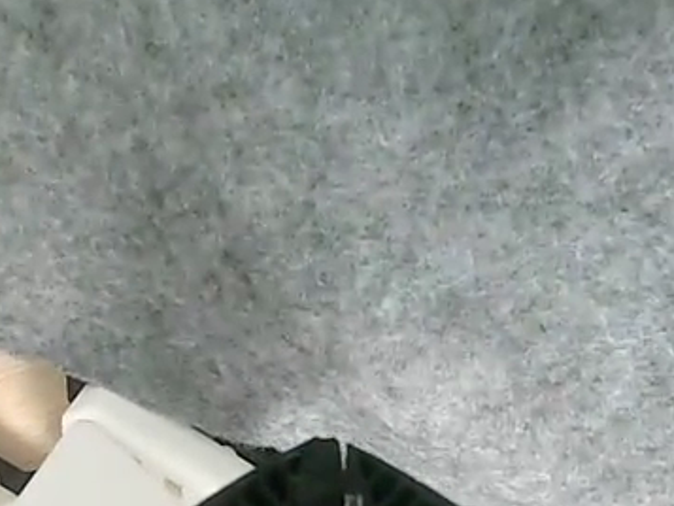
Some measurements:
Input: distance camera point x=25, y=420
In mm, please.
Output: About 227 millimetres
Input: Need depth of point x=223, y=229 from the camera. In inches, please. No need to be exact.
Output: About 8 inches
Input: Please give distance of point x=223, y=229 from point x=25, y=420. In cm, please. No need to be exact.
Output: About 8 centimetres
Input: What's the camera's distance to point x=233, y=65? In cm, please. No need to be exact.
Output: About 18 centimetres
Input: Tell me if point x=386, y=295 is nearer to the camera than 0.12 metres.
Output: Nope
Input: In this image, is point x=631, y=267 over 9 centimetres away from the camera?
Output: Yep
